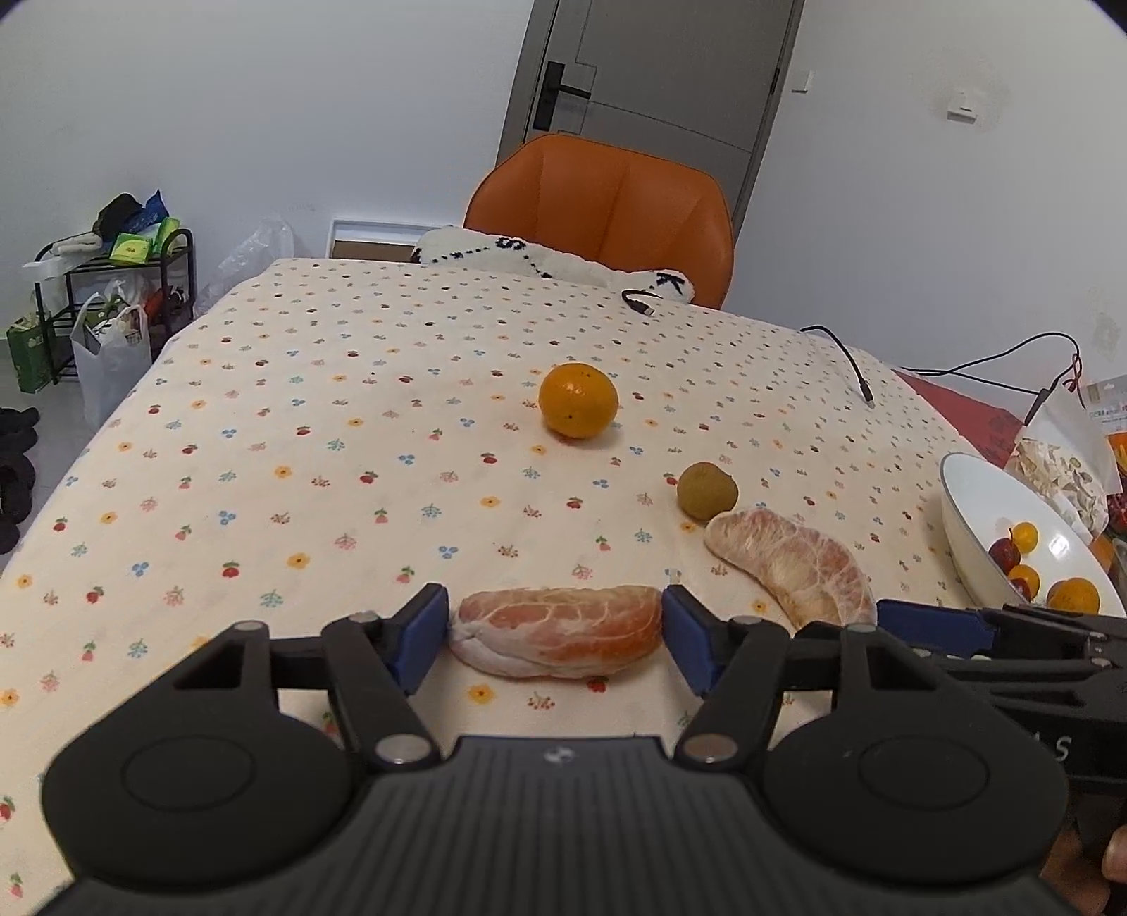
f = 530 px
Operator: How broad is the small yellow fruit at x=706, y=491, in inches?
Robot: 1.0 in
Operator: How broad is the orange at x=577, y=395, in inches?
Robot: 1.5 in
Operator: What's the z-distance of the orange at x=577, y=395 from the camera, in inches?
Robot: 9.8 in
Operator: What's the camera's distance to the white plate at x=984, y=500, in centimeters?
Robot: 29.3 cm
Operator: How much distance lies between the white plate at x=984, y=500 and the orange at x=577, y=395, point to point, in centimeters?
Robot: 31.5 cm
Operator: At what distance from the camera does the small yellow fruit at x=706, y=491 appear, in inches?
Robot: 8.7 in
